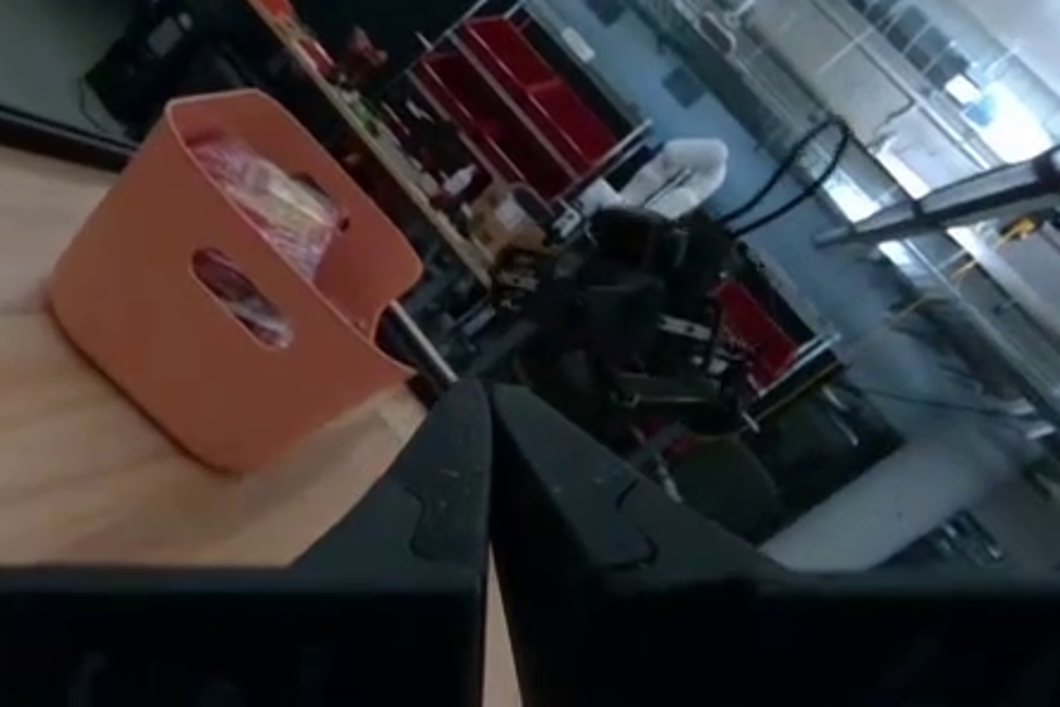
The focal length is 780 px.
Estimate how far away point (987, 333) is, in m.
4.361
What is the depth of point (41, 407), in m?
0.349
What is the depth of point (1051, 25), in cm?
314.4
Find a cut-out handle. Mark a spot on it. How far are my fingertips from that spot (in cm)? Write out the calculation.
Where the fingertips would meet: pixel (492, 419), depth ~ 11.0 cm
Cut-out handle: pixel (237, 294), depth ~ 39.1 cm
Forward = object depth - fingertip depth = 39.1 - 11.0 = 28.1 cm
Right of the fingertips ~ -10.3 cm
Down from the fingertips ~ -1.4 cm
Total distance = sqrt(forward**2 + right**2 + down**2) = sqrt(28.1**2 + (-10.3)**2 + (-1.4)**2) = 30.0 cm
